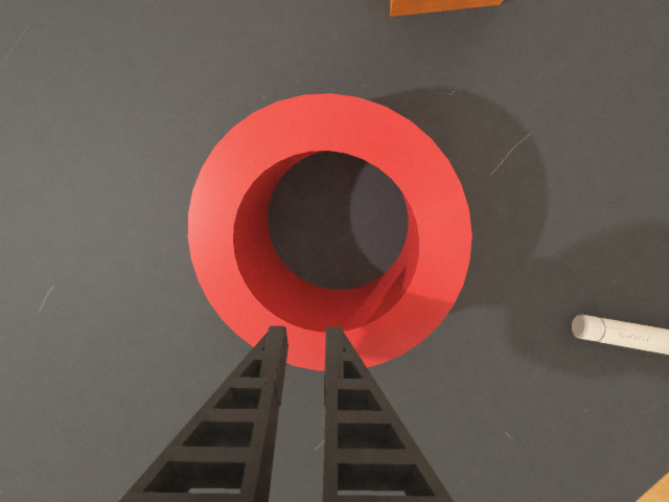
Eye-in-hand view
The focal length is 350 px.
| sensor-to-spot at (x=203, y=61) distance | 17.1 centimetres |
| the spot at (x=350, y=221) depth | 18.5 centimetres |
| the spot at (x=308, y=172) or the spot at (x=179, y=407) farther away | the spot at (x=179, y=407) |
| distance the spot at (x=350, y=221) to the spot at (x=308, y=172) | 3.4 centimetres |
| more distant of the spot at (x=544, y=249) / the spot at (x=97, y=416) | the spot at (x=97, y=416) |
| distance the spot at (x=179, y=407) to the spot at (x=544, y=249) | 24.3 centimetres |
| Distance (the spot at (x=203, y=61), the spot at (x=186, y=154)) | 4.6 centimetres |
